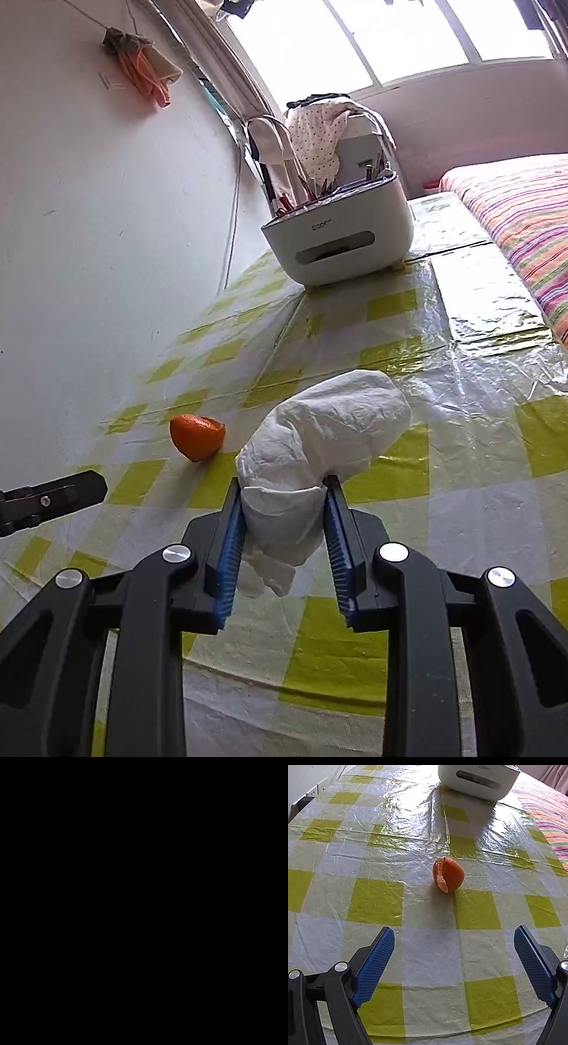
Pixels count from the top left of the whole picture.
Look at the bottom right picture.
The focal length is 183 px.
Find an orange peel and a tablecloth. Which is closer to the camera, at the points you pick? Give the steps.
Orange peel: at (448, 878), depth ≈ 19.6 cm
Tablecloth: at (382, 831), depth ≈ 25.4 cm
Depths: 19.6 < 25.4
Closer: orange peel
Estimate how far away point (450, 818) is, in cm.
33.4
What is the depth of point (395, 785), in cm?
37.0
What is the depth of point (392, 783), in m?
0.375
